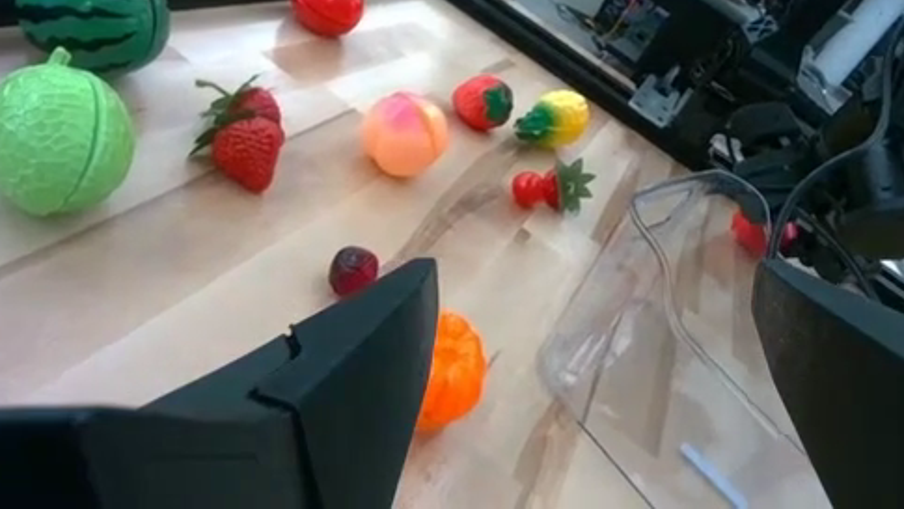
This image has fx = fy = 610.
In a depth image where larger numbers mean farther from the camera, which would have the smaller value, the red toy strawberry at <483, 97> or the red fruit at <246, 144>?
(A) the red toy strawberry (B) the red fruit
(B) the red fruit
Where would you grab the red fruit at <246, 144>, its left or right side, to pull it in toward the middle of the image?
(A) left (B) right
(B) right
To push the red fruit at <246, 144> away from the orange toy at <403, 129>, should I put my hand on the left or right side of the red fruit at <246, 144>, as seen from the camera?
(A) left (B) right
(B) right
